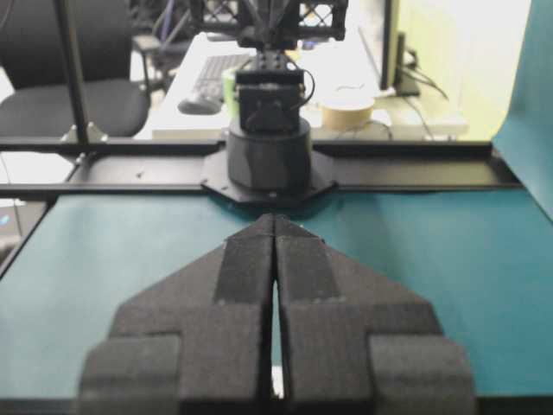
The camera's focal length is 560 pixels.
The black frame rail seen at (415, 169) nearer to the lens than pixel (393, 229)?
No
depth from camera for pixel (173, 109)
Measure in centimeters. Answer in a sentence.
Pixel (173, 109) lies at roughly 106.8 cm from the camera.
How far do you reckon the black frame rail seen at (415, 169) is from pixel (173, 109) in centimeters? Answer in a sentence.
The distance of the black frame rail seen at (415, 169) from pixel (173, 109) is about 51.5 cm.
How far is pixel (95, 67) from where the picture was taken in centimeters? Answer in a sentence.
The estimated depth of pixel (95, 67) from the camera is 195.7 cm.
How far off is pixel (510, 268) from pixel (393, 229) in centimeters? Answer in a sentence.
The distance separating pixel (393, 229) and pixel (510, 268) is roughly 12.4 cm.
Give the depth of pixel (30, 72) relative to the camera. Measure in centimeters. Answer in a sentence.
Pixel (30, 72) sits 199.6 cm from the camera.
Give me the depth of pixel (510, 268). Measure in centimeters. Answer in a sentence.
Pixel (510, 268) lies at roughly 55.1 cm from the camera.
Which is further off, pixel (45, 341) or pixel (83, 252)? Answer in a sentence.
From the camera's viewpoint, the farther of pixel (45, 341) and pixel (83, 252) is pixel (83, 252).
